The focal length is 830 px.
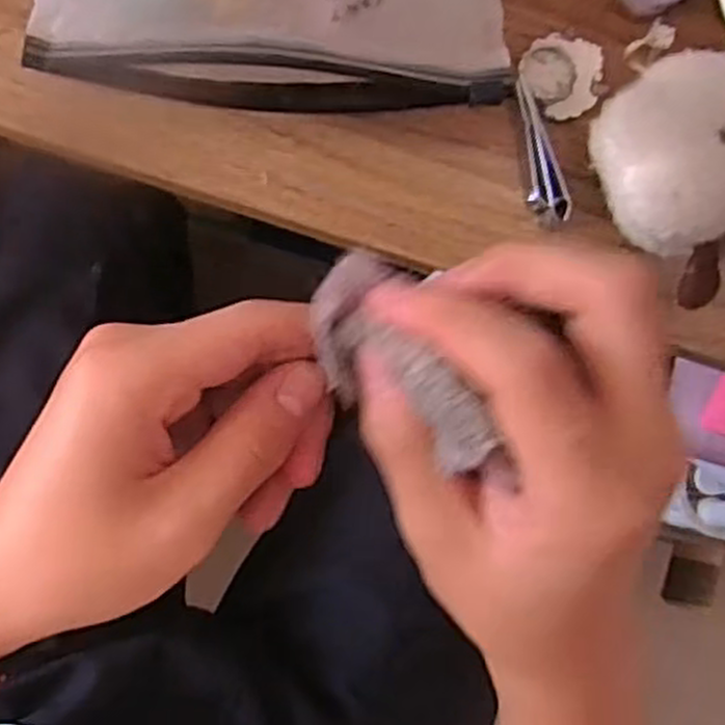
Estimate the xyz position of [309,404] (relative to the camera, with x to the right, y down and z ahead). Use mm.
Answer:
(-16, 12, 238)

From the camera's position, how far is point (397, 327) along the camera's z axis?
216 mm

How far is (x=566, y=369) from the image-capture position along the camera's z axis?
0.210 m

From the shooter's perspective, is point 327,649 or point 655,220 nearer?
point 655,220

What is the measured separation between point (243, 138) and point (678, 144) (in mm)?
153

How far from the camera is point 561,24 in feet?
1.149

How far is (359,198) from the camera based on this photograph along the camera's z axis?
0.328 metres

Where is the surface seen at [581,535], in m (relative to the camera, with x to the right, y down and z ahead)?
(0.052, 0.043, 0.212)

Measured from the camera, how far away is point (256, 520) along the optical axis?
24.3cm

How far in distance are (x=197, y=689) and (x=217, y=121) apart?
0.989 ft

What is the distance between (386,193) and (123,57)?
10.9 centimetres

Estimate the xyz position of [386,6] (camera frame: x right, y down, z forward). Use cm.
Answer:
(0.6, -12.2, 30.3)

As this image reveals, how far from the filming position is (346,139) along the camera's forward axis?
1.083 feet

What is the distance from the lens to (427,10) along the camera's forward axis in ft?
1.008

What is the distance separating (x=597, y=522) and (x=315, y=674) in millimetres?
302

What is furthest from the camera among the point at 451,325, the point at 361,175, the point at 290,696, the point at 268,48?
the point at 290,696

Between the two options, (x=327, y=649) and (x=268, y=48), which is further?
(x=327, y=649)

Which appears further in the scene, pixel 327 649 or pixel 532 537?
pixel 327 649

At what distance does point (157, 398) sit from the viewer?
20.9 centimetres

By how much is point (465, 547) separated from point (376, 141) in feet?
0.559

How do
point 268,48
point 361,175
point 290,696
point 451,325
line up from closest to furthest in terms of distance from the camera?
point 451,325 < point 268,48 < point 361,175 < point 290,696

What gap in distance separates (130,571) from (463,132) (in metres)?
0.218

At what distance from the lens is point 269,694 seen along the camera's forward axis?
453mm
